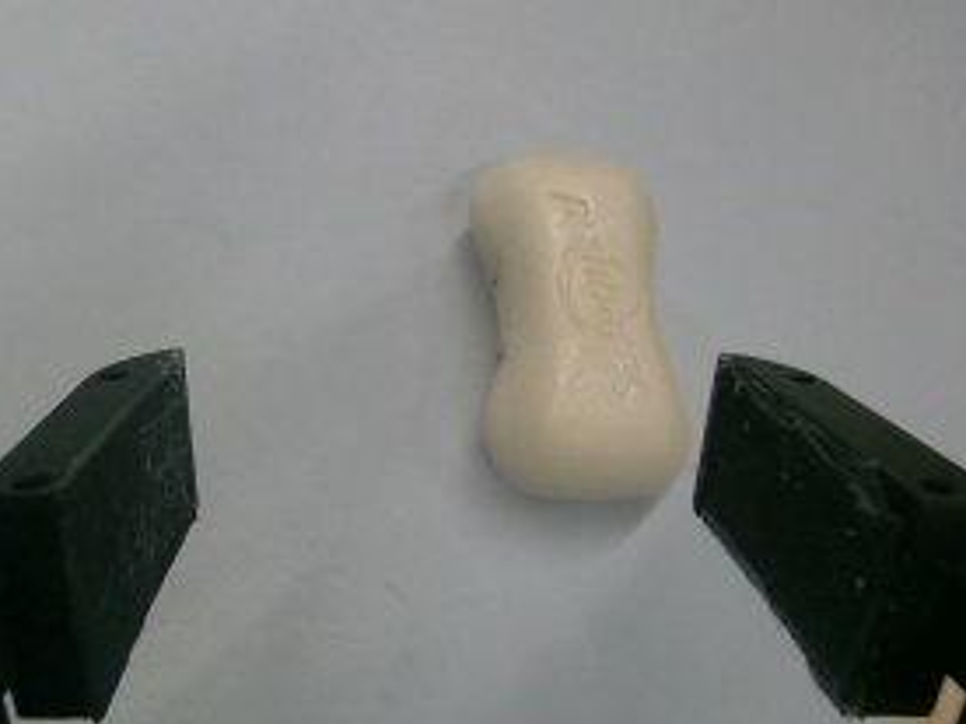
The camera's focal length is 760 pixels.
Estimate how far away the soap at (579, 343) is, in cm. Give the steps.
True size ≈ 8.8 cm
Edges: (567, 159), (590, 497)
Size in the image = sqrt((590 - 567)^2 + (497 - 159)^2) = 339 px
Depth = focal length * true size / size in the image = 760 * 8.8 / 339 = 19.7 cm
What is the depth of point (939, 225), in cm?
24.8
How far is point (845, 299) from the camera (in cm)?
23.3
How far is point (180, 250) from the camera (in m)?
0.207
